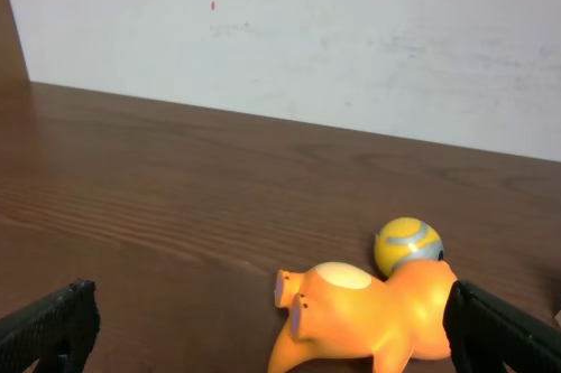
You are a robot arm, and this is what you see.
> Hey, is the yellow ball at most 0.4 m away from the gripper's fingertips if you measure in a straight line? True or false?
true
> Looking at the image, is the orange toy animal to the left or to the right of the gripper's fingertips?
right
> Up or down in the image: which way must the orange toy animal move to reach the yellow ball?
up
